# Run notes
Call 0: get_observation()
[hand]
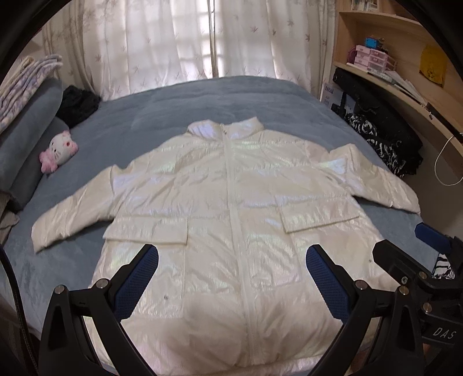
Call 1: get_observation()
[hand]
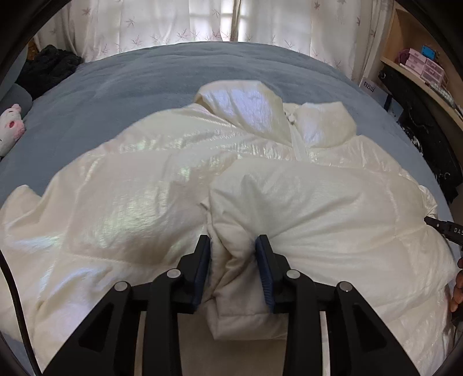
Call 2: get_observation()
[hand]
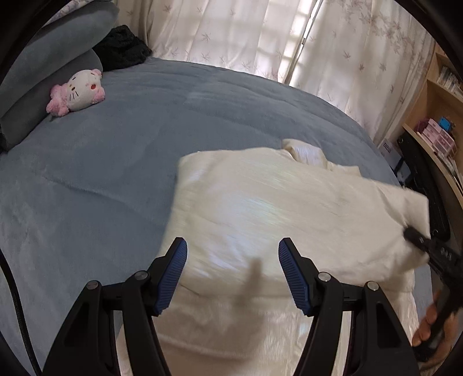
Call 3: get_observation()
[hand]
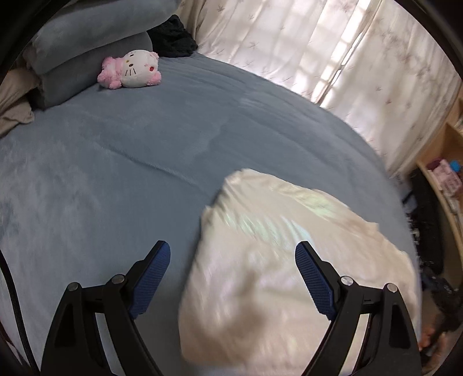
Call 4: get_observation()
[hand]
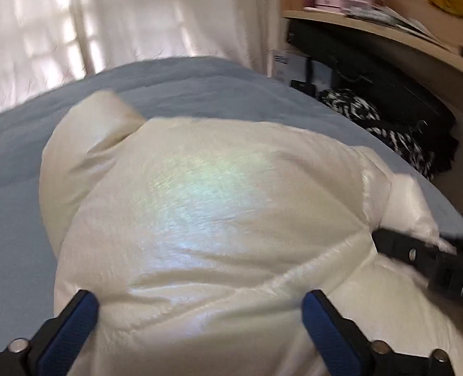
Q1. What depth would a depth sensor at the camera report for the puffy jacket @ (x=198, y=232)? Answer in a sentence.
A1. The camera sees the puffy jacket @ (x=198, y=232) at a depth of 10.7 cm.

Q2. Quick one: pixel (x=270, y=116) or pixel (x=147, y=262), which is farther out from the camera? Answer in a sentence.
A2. Looking at pixel (x=147, y=262) and pixel (x=270, y=116), the one further back is pixel (x=270, y=116).

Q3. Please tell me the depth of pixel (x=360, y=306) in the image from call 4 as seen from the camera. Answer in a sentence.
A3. The distance from the camera to pixel (x=360, y=306) in the image from call 4 is 10.2 cm.

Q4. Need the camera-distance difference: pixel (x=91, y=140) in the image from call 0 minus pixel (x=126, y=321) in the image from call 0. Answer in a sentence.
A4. Subtracting the depth of pixel (x=126, y=321) in the image from call 0 from that of pixel (x=91, y=140) in the image from call 0 gives 43.5 cm.

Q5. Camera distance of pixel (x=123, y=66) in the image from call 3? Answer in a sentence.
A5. The camera is separated from pixel (x=123, y=66) in the image from call 3 by 37.5 cm.

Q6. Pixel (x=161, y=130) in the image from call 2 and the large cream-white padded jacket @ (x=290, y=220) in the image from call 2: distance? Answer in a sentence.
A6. From pixel (x=161, y=130) in the image from call 2 to the large cream-white padded jacket @ (x=290, y=220) in the image from call 2 it is 33.2 cm.

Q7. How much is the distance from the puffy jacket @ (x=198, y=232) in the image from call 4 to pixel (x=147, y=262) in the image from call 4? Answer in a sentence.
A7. The distance of the puffy jacket @ (x=198, y=232) in the image from call 4 from pixel (x=147, y=262) in the image from call 4 is about 2.5 cm.

